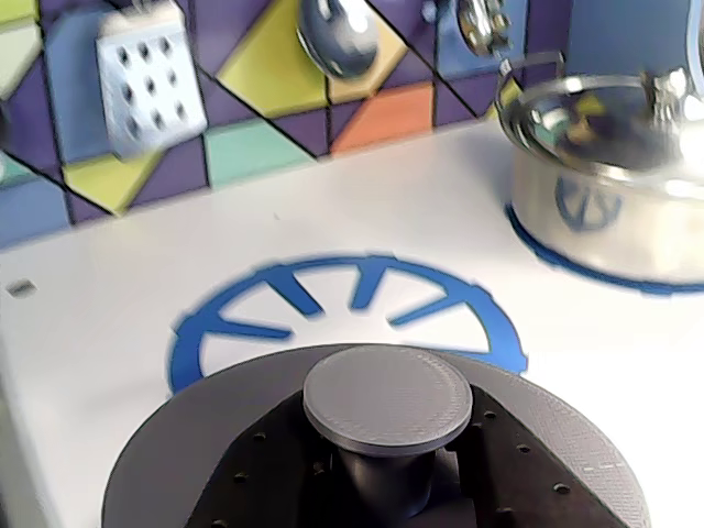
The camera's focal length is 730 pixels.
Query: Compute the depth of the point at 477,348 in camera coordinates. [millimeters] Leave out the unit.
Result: 214
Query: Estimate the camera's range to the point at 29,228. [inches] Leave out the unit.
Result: 10.9
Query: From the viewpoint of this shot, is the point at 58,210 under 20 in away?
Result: yes
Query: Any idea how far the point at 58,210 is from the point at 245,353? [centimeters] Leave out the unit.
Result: 12.1
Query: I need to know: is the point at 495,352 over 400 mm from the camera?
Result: no
